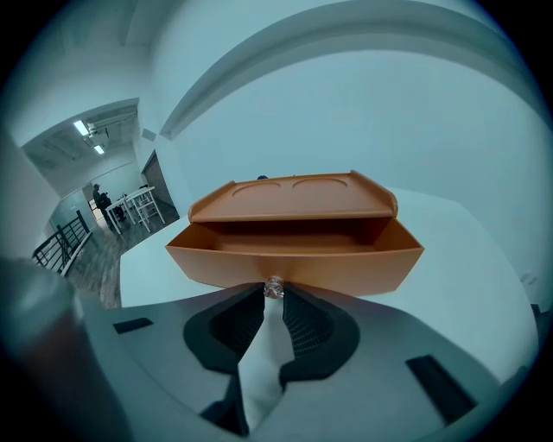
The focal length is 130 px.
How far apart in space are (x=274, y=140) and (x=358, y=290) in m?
0.801

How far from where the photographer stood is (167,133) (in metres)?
1.292

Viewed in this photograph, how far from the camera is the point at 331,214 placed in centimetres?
12.9

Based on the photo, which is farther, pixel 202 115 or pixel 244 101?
pixel 202 115

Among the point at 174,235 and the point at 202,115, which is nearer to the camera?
the point at 174,235

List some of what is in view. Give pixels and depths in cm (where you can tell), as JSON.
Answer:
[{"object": "drawer", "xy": [293, 259], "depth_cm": 10.2}, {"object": "small clear knob", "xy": [275, 286]}]

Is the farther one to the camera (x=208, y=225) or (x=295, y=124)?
(x=295, y=124)

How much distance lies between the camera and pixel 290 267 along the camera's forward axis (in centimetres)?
10.5

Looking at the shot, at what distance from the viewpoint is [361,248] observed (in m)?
0.139

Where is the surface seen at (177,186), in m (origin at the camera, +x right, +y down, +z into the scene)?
(-1.501, -0.516, 1.694)

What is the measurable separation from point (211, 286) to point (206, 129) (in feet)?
4.299

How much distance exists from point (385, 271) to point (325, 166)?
637 mm

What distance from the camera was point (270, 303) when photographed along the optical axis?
0.416 ft

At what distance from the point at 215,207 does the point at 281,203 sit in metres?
0.094

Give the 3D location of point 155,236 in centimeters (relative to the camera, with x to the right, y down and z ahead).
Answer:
(-31.9, 4.6, 27.5)

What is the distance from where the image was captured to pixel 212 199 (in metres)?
0.199

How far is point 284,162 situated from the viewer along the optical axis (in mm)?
739

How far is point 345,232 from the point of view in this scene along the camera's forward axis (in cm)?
15.9
